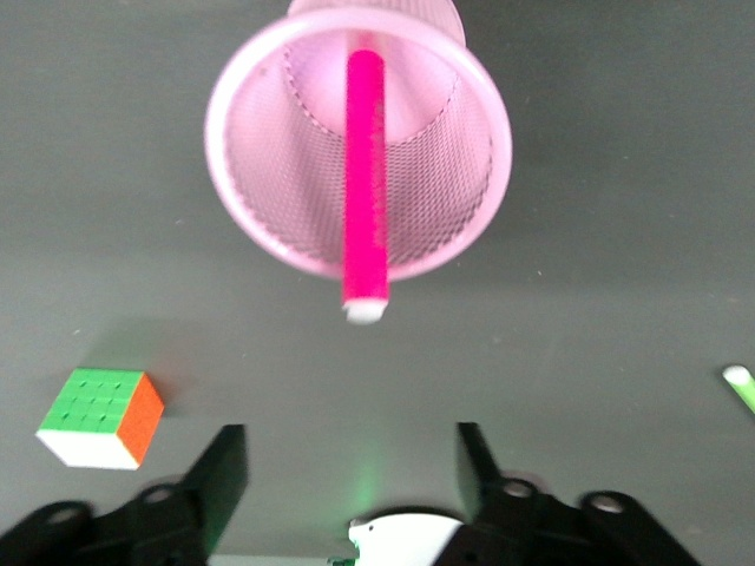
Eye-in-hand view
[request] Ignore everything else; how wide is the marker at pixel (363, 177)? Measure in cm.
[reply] 1.4 cm.
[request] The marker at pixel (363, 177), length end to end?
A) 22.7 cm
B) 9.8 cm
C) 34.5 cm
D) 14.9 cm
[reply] B)
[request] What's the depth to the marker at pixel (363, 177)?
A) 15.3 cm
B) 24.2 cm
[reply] A)
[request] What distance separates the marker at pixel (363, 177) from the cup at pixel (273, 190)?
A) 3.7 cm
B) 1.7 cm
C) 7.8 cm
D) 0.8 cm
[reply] A)
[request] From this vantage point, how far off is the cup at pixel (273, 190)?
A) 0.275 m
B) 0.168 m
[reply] B)
